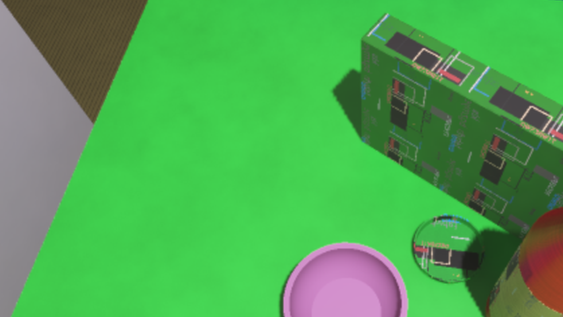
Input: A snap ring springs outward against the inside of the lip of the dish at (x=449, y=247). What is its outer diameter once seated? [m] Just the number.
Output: 0.053
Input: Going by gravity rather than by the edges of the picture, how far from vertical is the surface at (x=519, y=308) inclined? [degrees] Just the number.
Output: 0
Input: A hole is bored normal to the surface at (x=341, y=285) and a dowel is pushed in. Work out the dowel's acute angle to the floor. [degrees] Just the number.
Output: 88
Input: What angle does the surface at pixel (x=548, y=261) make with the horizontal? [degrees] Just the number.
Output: 66
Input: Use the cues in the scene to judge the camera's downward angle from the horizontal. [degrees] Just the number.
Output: 60
